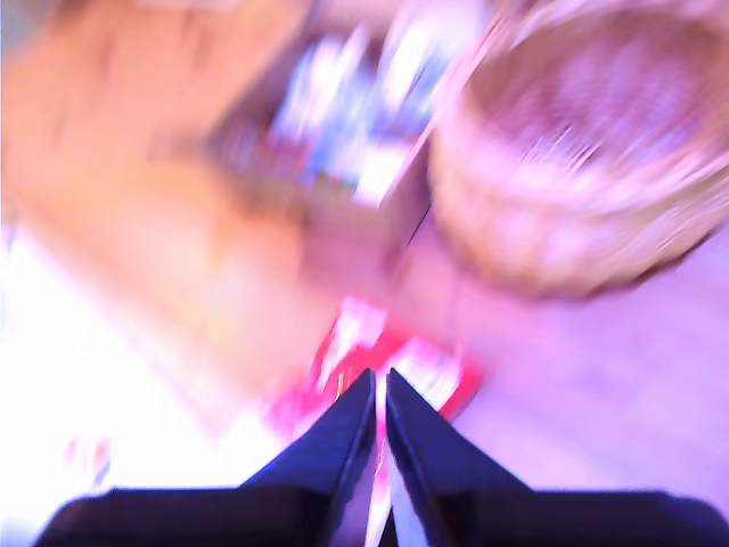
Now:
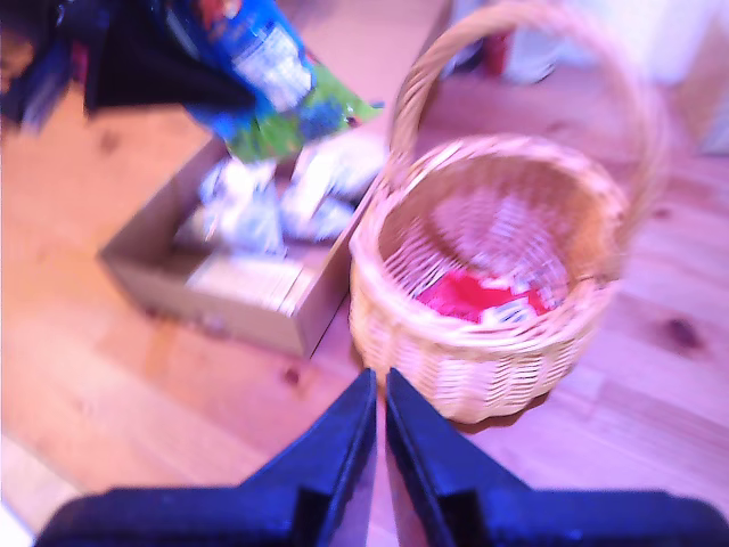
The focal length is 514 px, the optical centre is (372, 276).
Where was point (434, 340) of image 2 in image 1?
[539, 212]
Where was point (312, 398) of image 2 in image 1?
[407, 288]
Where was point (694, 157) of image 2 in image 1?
out of view
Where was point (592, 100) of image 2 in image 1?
out of view
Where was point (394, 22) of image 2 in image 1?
out of view
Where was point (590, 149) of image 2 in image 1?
out of view
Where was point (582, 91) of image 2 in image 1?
out of view
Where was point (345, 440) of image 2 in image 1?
on the gripper
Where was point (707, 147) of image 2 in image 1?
out of view
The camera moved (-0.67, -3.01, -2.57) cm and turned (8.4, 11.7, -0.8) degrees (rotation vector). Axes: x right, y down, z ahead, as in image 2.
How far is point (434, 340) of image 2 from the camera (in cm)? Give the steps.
Same point in image 1: (539, 212)
Lens distortion: small
Without the rotation = (539, 212) rotated by (-8.4, -11.7, 0.8) degrees = (428, 291)
Parallax in y = 291 − 340 = -49 px
Pixels from centre = 291 − 276 = 15 px
Depth = (focal length × move down − pixels from centre × move ahead) / parallax = (514 × (-3.01) − 15 × (-2.57)) / (-49) = (-1547.14 − (-38.55)) / (-49) = -1508.59 / (-49) = 30.8 cm
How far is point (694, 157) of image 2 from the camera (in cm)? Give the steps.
Same point in image 1: out of view, so can't triangulate
Depth ≈ 57.1 cm
